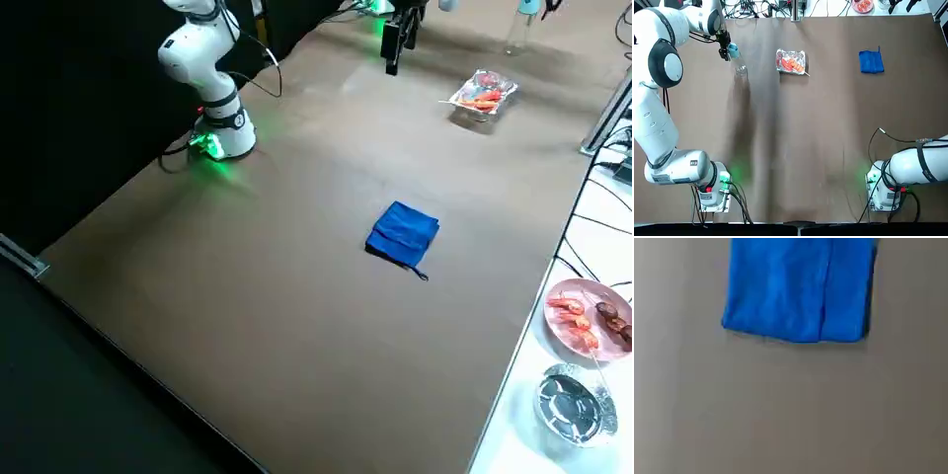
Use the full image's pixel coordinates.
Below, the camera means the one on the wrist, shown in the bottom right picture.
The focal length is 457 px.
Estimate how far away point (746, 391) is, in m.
0.586
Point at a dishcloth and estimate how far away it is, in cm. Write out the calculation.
Pixel: (800, 276)
Edges: (729, 255), (874, 269)
Apparent size = √((874 - 729)² + (269 - 255)²) = 146 px
Actual size ≈ 17.8 cm
Depth = focal length × actual size / apparent size = 457 × 17.8 / 146 = 55.7 cm
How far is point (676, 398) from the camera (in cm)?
58.9
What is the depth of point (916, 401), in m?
0.583
